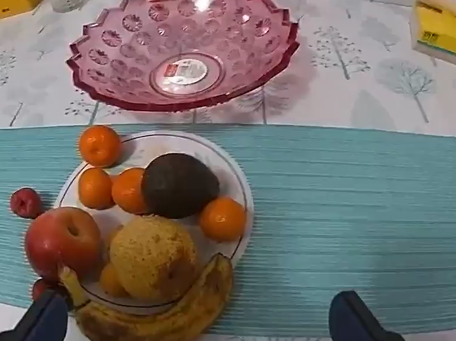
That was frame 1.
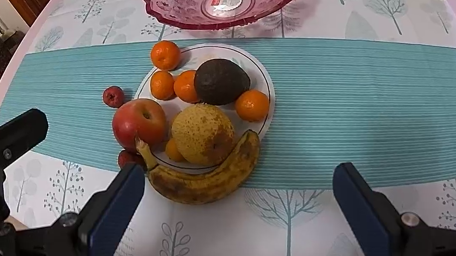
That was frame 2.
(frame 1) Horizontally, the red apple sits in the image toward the left.
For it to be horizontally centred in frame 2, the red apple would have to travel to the right.
